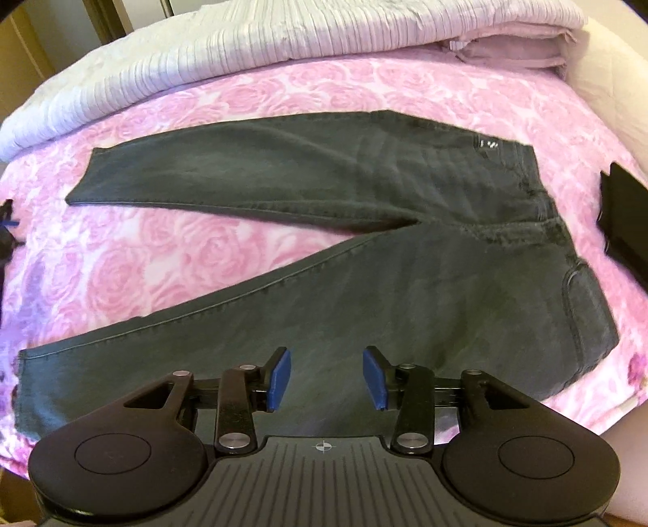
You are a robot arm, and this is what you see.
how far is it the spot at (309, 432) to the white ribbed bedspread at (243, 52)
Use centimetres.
around 73.5 centimetres
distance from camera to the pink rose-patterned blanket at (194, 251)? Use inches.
around 15.0 inches
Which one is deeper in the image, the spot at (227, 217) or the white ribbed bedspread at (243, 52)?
the white ribbed bedspread at (243, 52)
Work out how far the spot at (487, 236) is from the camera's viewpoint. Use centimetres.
around 33.4 centimetres
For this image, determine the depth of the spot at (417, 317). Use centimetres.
around 29.7 centimetres
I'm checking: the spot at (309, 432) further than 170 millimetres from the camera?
yep
